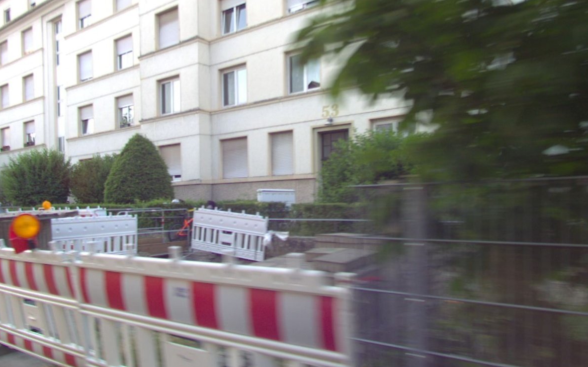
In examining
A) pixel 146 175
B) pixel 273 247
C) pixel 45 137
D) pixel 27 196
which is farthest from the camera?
pixel 45 137

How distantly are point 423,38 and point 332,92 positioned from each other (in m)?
0.37

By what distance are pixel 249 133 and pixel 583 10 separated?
19.1 meters

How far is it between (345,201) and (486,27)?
9.86 m

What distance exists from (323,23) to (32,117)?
3468cm

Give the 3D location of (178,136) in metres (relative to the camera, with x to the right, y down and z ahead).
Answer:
(-5.21, -2.05, 21.88)

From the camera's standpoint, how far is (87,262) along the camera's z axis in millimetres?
9306

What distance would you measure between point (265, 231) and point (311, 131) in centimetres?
846

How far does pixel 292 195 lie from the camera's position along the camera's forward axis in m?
17.8

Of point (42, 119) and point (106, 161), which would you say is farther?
point (42, 119)

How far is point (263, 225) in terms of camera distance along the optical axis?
10.8 m

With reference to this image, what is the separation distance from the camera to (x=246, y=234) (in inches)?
435

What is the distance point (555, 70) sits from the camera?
1.59m

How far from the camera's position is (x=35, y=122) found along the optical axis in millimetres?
31048

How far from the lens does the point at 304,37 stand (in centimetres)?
166

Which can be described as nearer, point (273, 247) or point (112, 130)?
point (273, 247)

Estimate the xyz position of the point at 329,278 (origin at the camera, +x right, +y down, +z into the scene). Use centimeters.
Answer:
(63, 169, 911)

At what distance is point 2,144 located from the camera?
34306 millimetres

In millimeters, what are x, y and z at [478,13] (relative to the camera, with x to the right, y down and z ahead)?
(592, -536, 1725)

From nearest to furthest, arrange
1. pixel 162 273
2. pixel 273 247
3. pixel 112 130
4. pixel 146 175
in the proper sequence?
pixel 162 273 → pixel 273 247 → pixel 146 175 → pixel 112 130

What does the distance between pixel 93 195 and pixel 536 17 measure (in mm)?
21582

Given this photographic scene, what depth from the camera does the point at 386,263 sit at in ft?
13.9
